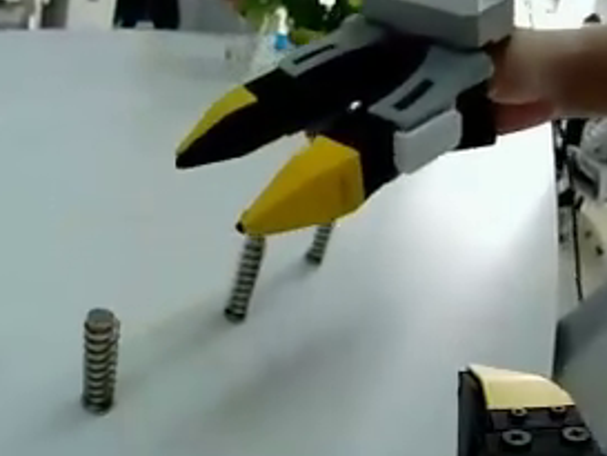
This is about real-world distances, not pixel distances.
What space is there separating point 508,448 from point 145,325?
0.729 feet

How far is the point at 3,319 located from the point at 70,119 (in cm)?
36.6

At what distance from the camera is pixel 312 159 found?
7.28 inches

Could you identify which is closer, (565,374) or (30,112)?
(565,374)

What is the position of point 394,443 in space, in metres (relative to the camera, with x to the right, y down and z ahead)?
(0.054, 0.116, 0.234)

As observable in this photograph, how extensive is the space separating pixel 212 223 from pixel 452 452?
25.8cm

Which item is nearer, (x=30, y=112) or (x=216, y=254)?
(x=216, y=254)

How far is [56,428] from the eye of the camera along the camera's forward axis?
0.178 m

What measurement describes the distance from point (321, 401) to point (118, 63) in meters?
0.807

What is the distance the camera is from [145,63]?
88.3 centimetres

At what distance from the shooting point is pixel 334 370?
0.899 ft

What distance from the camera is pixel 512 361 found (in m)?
0.323

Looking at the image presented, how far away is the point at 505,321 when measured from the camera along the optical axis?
370 mm

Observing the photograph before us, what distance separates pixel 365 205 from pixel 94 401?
0.368m

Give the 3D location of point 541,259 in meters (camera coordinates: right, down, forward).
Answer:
(0.285, 0.043, 0.507)

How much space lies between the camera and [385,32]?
23.1 centimetres

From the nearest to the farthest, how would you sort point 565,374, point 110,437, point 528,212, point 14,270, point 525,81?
point 110,437, point 525,81, point 14,270, point 565,374, point 528,212

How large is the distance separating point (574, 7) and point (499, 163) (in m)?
3.398

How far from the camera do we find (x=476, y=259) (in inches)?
18.22

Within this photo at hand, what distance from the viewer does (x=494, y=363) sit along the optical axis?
12.41 inches

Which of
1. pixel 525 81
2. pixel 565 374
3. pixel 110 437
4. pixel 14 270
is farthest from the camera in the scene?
pixel 565 374

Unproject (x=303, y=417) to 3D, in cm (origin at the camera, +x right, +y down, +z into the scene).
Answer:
(0.4, 10.0, 23.6)

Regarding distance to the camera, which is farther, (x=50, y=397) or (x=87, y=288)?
(x=87, y=288)
